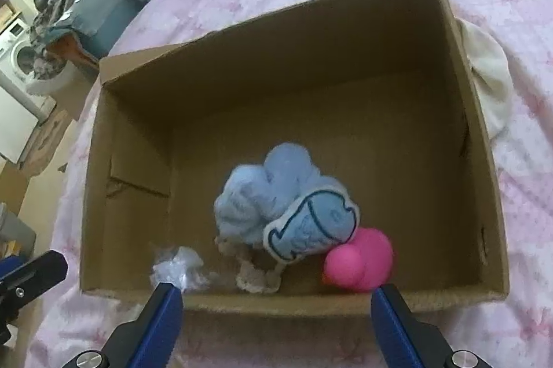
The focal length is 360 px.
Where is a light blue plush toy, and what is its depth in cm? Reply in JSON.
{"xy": [286, 209], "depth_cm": 24.8}
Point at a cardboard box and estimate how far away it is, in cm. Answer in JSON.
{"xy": [361, 76], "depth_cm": 28.4}
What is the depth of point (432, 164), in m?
0.25
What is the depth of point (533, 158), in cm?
24.5
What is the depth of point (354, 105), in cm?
28.7
